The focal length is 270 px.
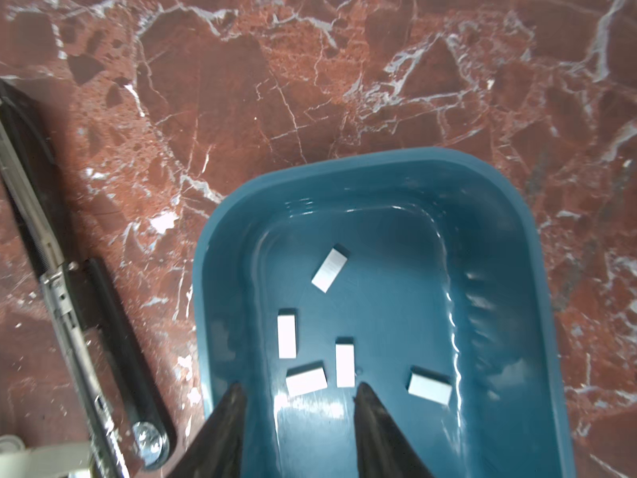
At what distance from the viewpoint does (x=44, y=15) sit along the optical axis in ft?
0.643

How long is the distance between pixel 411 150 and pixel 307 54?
0.122 meters

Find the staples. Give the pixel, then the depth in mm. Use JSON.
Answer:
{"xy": [330, 269], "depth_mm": 186}

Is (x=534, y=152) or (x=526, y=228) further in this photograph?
(x=534, y=152)

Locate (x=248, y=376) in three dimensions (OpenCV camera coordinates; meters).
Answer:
(-0.046, 0.083, 0.169)

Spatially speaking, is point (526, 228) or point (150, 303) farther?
point (150, 303)

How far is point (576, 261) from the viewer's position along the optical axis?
19.8 centimetres

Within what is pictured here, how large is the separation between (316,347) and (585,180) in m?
0.212

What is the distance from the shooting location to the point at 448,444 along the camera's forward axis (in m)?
0.189

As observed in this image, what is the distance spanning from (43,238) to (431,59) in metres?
0.293

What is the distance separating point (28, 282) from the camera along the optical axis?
193 millimetres

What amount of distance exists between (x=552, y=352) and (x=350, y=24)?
22.1 centimetres

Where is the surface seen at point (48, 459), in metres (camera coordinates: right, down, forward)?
(-0.159, 0.122, 0.143)

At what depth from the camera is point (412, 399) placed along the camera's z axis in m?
0.190

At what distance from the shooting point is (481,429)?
0.180 m

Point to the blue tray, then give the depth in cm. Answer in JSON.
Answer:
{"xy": [215, 265], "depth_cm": 13.9}

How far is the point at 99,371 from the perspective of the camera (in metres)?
0.163

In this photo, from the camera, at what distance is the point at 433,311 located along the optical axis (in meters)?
0.190
